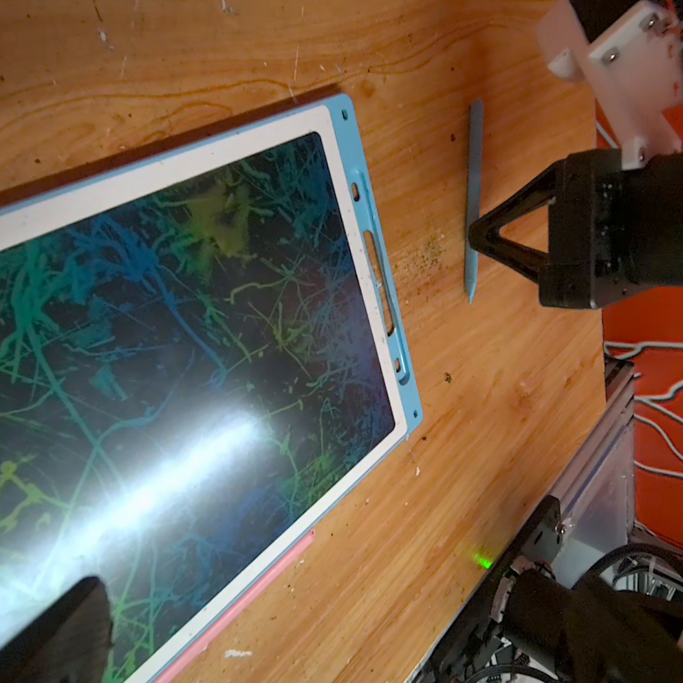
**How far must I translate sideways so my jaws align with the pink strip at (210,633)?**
left 2.4 inches

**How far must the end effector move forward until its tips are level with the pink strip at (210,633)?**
3.1 inches

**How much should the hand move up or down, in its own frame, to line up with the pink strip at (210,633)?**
down 5.2 inches

